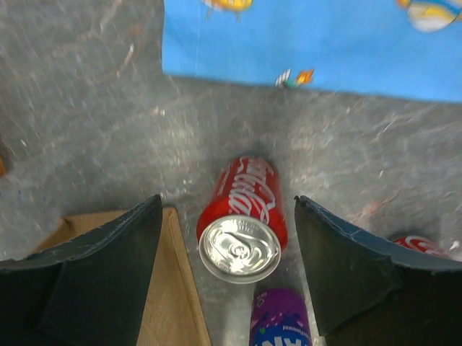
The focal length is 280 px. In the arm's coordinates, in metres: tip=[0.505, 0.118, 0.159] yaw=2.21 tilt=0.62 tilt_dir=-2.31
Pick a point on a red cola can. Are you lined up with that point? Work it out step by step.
Red cola can: at (241, 225)
Where the gripper would land if lowered vertically: (244, 159)
Error right in the image ≈ 0.006 m
Error up in the image ≈ -0.024 m
Image right, in the arm's axes = (cos(yaw), sin(yaw)) = (cos(2.21), sin(2.21)) = (-0.597, 0.803)
Image up, in the arm's axes = (-sin(yaw), cos(yaw)) = (-0.803, -0.597)
Move = error right · image right + error up · image up = 0.006 · (-0.597, 0.803) + (-0.024) · (-0.803, -0.597) = (0.016, 0.019) m
New position = tip + move = (0.505, 0.118) + (0.016, 0.019) = (0.521, 0.137) m
Length of the move = √(0.016² + 0.019²) = 0.025 m
Lined up (within 0.02 m)? 0.025 ≥ 0.02, so no
